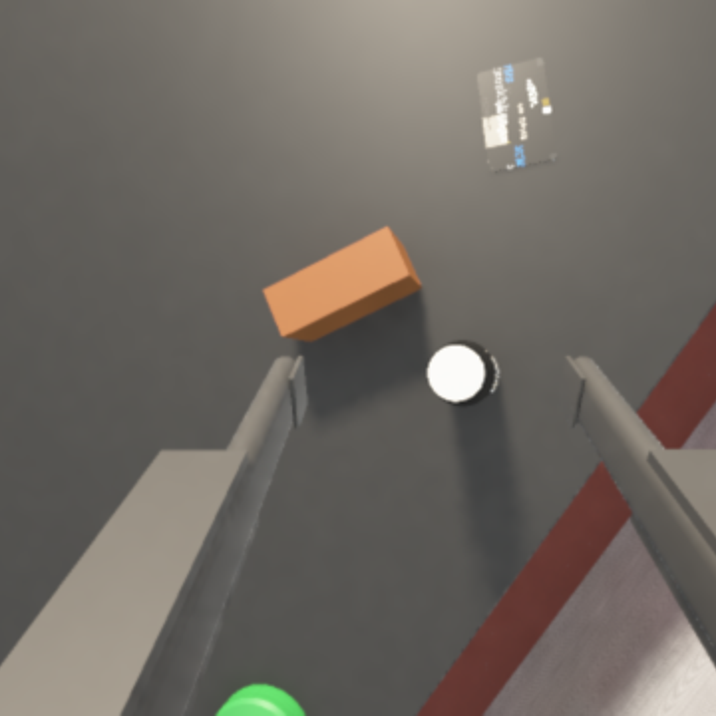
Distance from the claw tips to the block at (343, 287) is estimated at 0.224 meters.
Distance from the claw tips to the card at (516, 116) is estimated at 0.327 meters.
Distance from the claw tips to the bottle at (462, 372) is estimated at 0.113 meters.
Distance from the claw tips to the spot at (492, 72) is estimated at 0.353 meters.
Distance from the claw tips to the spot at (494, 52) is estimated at 0.366 meters.
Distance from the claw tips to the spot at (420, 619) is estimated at 0.322 meters.
